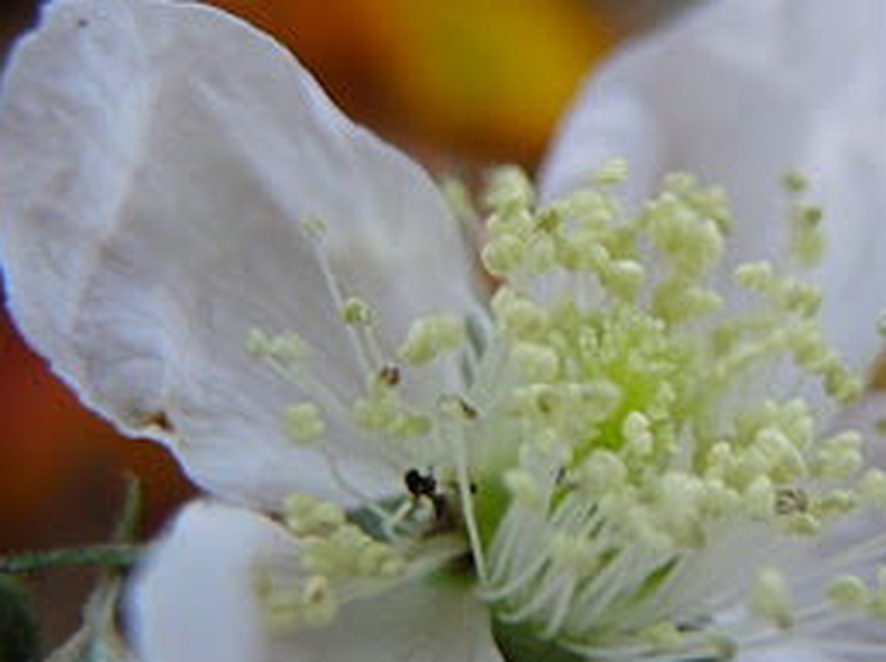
Prompt: How wide is the white petal at pixel (200, 234), so I know how far to open the claw?
Response: 0.8 centimetres

Prompt: If I drew a straight line from the white flower at pixel (602, 478) to the white petal at pixel (200, 234), how long would it be?
Response: 1.0 centimetres

Prompt: What does the white petal at pixel (200, 234) measure lengthwise?
Response: 1.2 centimetres

Prompt: Distance of the white petal at pixel (200, 234) from the lens?
[A] 6.7 centimetres
[B] 10.8 centimetres
[C] 17.6 centimetres
Response: A

Prompt: Let me know the depth of the stamen cluster.
[A] 7.1 centimetres
[B] 1.1 centimetres
[C] 3.8 centimetres
[D] 2.1 centimetres
Response: A

